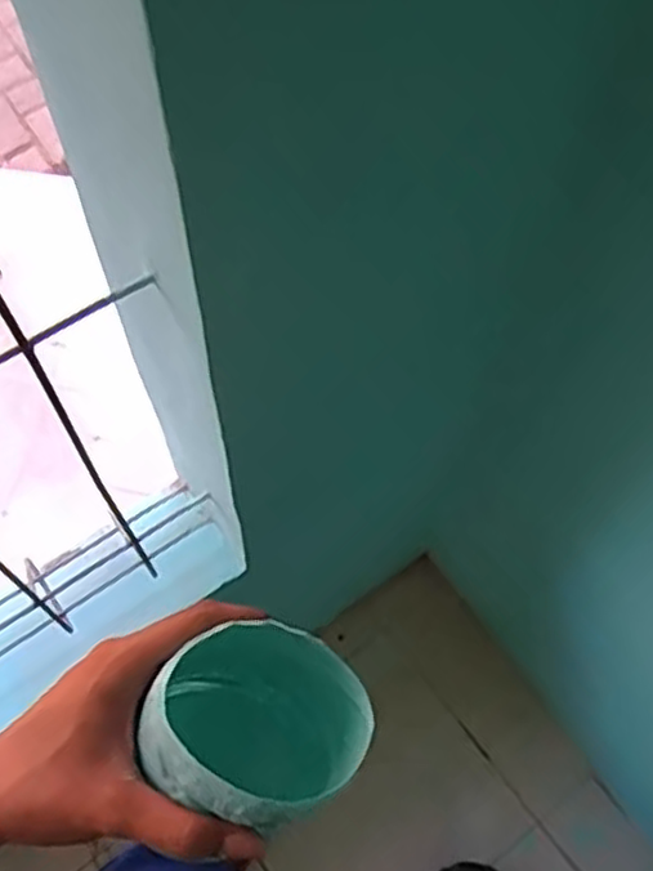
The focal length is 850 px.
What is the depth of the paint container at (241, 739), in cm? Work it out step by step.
Edges: (136, 726), (376, 726)
True size ≈ 11.3 cm
Size in the image = 376 - 136 = 240 px
Distance = focal length * true size / size in the image = 850 * 11.3 / 240 = 40.0 cm
